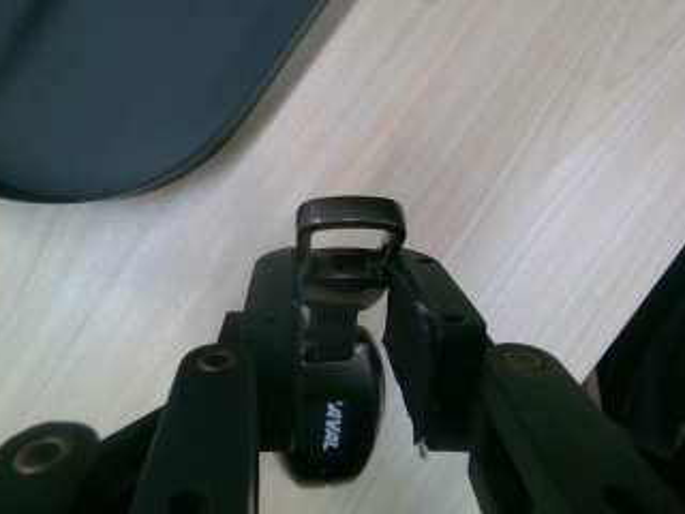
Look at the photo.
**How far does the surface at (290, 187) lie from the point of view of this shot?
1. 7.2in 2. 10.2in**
1

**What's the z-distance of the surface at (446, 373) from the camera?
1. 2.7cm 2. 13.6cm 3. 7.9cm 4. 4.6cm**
3

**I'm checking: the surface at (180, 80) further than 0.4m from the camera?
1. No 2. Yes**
1

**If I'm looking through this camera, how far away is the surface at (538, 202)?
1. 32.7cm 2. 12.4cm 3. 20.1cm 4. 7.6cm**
3

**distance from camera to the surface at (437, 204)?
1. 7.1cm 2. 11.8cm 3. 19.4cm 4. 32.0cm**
3

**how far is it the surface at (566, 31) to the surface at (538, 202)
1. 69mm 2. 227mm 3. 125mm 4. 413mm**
1

